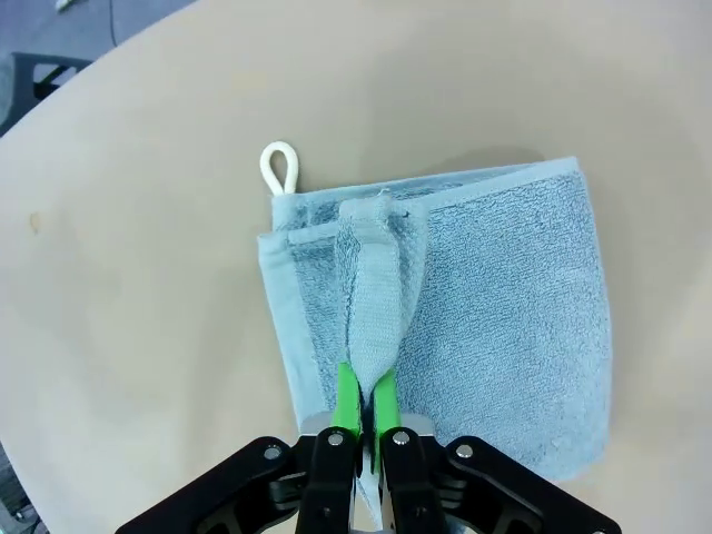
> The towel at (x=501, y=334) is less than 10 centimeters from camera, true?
no
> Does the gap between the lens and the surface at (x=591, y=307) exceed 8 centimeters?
yes
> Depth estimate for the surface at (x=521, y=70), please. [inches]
7 inches
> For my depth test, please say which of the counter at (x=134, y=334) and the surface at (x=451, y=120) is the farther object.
the counter at (x=134, y=334)
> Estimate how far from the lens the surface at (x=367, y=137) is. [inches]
8 inches
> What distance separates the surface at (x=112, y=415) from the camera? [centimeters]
28 centimeters
